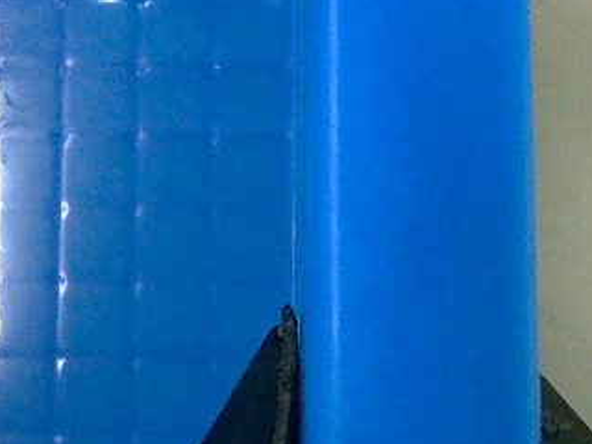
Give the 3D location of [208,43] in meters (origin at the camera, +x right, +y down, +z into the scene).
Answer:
(-0.026, -0.052, 0.213)

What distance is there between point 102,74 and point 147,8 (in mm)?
23

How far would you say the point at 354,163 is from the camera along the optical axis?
63mm

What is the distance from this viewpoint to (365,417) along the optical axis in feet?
0.21

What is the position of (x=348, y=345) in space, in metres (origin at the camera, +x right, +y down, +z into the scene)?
(0.004, 0.010, 0.064)

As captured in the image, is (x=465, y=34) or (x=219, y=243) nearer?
(x=465, y=34)

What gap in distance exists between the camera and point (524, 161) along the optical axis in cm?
6.3

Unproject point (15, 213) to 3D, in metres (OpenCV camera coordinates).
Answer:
(-0.080, -0.003, 0.211)

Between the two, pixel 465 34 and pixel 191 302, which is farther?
pixel 191 302

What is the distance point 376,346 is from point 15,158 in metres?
0.17

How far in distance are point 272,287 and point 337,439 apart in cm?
15.6

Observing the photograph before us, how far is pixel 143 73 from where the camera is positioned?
212 mm

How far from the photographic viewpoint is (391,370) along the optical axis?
0.06 meters

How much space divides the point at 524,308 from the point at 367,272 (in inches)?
0.53

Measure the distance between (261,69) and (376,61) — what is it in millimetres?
158

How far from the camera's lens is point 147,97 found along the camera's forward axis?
0.21 meters

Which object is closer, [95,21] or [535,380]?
[535,380]

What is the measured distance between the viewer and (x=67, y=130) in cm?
21.2

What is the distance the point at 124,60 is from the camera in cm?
21.2

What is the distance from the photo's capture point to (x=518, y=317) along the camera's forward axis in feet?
0.20
